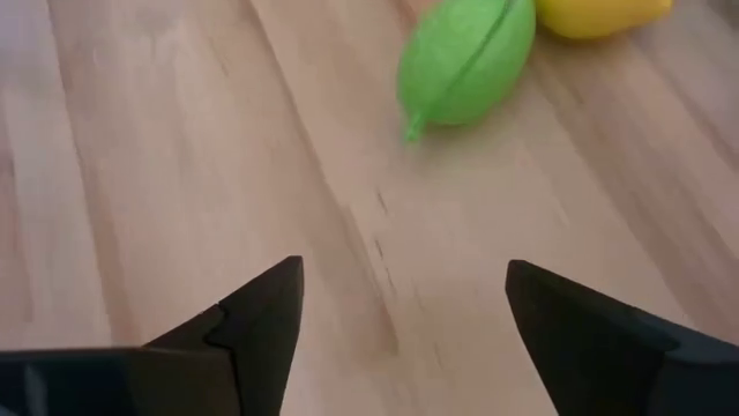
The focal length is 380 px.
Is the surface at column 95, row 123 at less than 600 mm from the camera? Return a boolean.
True
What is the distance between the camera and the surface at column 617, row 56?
178 mm.
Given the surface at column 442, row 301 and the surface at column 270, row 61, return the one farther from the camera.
The surface at column 270, row 61.
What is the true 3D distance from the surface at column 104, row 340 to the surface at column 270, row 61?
180 mm.
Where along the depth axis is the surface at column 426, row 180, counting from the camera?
183 mm.
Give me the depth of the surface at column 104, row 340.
199 mm.
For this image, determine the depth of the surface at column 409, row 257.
176 mm.
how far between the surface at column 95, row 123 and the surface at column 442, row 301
239 mm.
